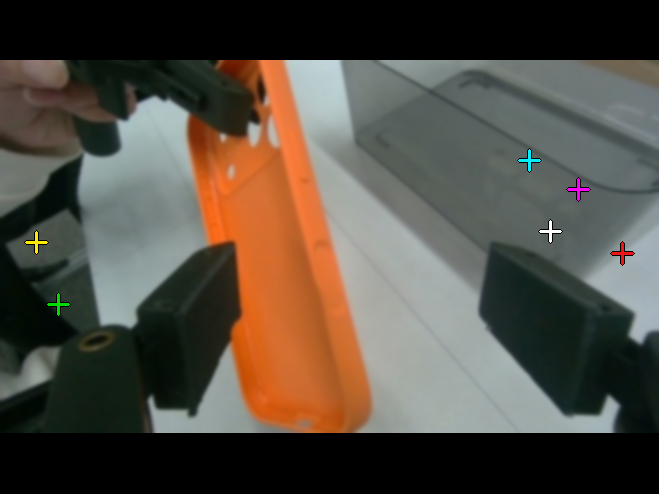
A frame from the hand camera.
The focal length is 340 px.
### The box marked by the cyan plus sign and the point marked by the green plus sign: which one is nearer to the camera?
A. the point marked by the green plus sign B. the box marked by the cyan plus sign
B. the box marked by the cyan plus sign

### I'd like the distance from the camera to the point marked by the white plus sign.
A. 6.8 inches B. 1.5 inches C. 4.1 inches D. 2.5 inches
A. 6.8 inches

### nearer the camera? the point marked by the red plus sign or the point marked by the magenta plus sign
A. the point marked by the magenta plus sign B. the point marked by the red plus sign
A. the point marked by the magenta plus sign

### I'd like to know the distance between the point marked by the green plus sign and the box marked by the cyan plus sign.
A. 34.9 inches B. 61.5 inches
B. 61.5 inches

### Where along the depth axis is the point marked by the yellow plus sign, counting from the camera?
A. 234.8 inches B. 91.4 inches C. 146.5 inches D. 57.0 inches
D. 57.0 inches

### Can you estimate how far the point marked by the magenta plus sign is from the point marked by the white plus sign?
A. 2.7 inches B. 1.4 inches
B. 1.4 inches

